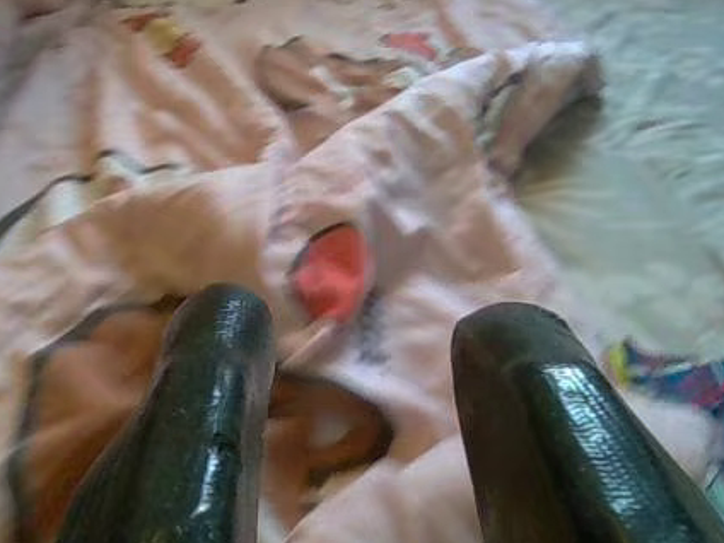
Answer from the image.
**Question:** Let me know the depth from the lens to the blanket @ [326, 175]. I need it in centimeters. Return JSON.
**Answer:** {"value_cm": 40.4}

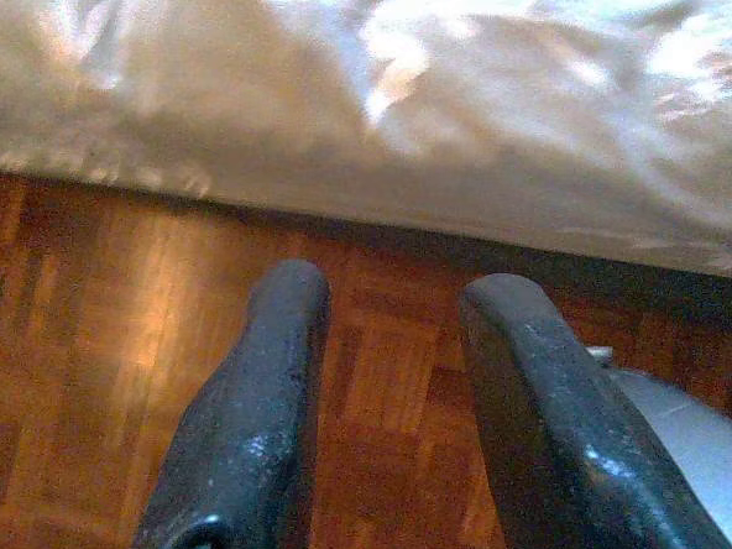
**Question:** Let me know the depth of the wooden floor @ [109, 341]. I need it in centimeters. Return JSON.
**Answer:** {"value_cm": 71.8}

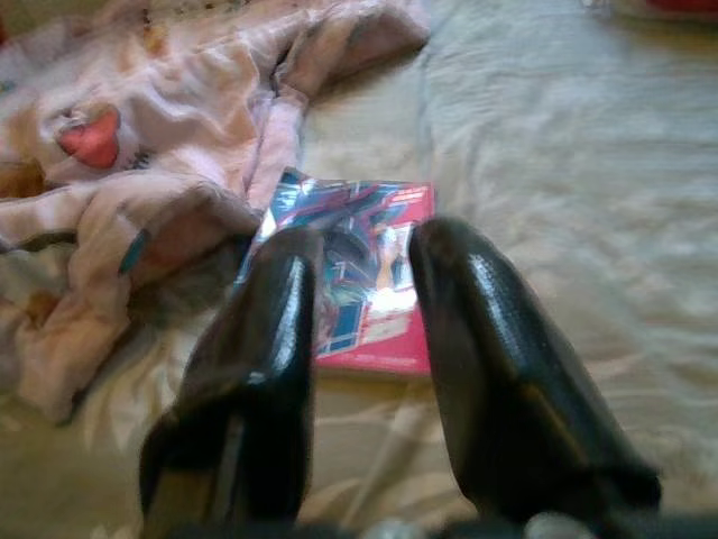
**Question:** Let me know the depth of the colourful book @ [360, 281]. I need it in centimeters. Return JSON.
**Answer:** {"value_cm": 32.7}

